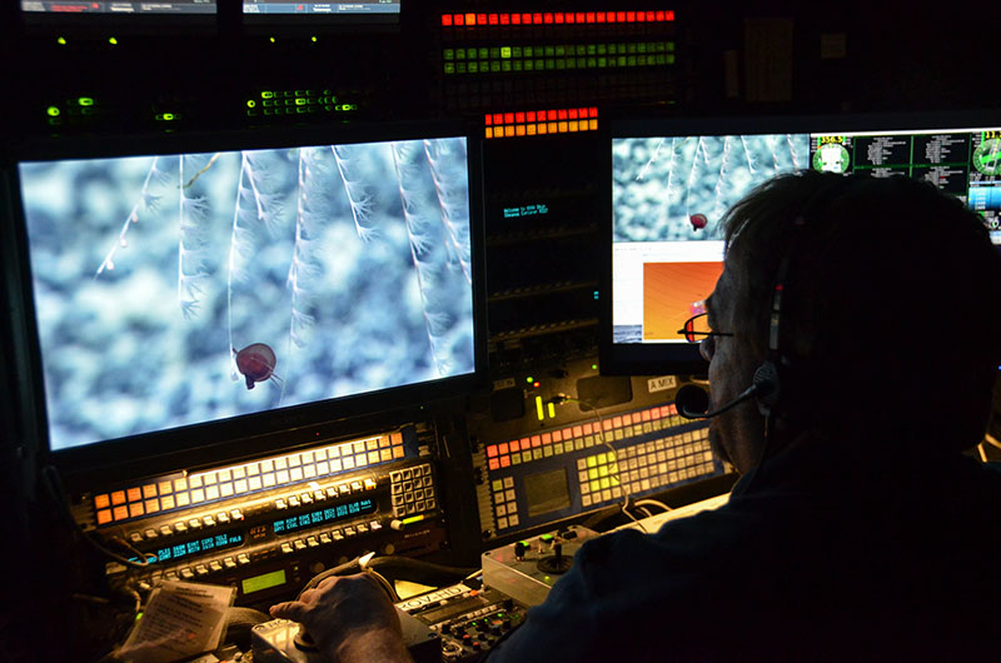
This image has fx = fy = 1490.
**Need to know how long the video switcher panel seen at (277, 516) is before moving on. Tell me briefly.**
It's 1.4 ft long.

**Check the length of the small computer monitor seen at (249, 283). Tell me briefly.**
Best guess, 1.7 ft.

